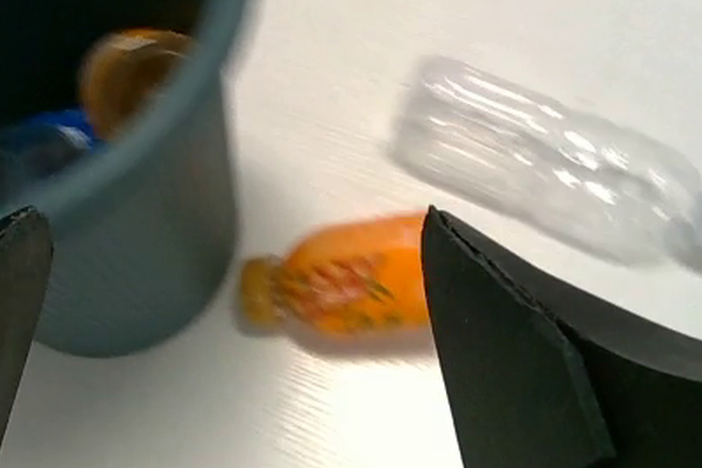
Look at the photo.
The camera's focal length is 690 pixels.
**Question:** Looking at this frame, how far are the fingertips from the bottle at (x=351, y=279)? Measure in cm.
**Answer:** 22.3 cm.

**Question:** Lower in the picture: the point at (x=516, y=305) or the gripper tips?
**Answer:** The point at (x=516, y=305).

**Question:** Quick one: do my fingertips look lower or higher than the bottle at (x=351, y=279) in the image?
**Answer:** Higher.

